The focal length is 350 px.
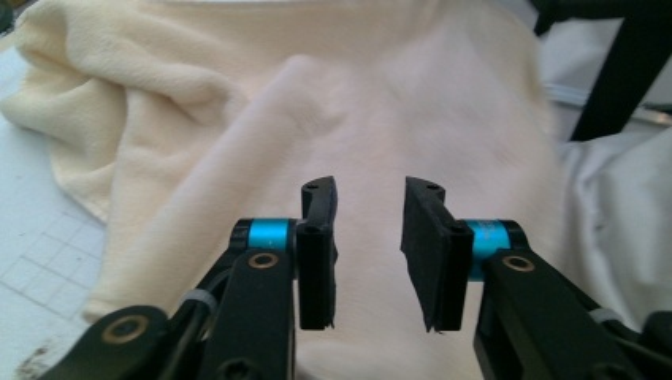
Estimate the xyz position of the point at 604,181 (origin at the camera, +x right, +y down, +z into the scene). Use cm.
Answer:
(20.9, -0.7, 26.6)

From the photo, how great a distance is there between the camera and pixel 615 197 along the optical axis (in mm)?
250

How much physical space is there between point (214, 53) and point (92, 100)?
0.115 m

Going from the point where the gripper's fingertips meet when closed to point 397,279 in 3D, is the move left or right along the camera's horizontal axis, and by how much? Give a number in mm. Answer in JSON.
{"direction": "right", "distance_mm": 30}

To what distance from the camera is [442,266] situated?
75mm

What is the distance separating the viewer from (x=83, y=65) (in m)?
0.292

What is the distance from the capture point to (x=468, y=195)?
0.264 metres

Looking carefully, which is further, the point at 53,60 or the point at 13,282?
the point at 53,60

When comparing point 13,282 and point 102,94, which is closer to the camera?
point 13,282

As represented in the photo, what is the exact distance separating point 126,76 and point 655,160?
0.433 meters

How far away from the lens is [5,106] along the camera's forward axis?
327 mm

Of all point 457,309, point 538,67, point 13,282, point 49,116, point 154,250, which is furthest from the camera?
point 538,67

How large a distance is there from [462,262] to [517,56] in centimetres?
33.5

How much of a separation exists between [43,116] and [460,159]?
36.5 centimetres

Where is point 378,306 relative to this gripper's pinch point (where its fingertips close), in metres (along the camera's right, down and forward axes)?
(0.017, 0.066, 0.103)

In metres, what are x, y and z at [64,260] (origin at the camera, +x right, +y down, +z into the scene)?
(-0.196, 0.051, 0.246)

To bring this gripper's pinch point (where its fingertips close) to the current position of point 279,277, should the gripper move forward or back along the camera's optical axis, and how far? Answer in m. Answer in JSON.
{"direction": "back", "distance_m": 0.048}

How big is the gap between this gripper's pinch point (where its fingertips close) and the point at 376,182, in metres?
0.159

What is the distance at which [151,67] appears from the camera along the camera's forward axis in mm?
290

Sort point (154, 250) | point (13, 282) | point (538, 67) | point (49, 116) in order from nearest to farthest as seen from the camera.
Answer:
point (154, 250)
point (13, 282)
point (49, 116)
point (538, 67)

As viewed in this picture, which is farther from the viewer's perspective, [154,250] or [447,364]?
[154,250]

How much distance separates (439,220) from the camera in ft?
0.262

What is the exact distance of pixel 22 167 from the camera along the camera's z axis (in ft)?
0.986

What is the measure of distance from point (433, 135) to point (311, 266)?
0.245 m

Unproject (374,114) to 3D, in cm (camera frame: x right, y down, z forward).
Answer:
(3.5, -6.9, 31.3)

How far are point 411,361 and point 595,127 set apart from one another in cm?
48.1

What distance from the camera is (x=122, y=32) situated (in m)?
0.300
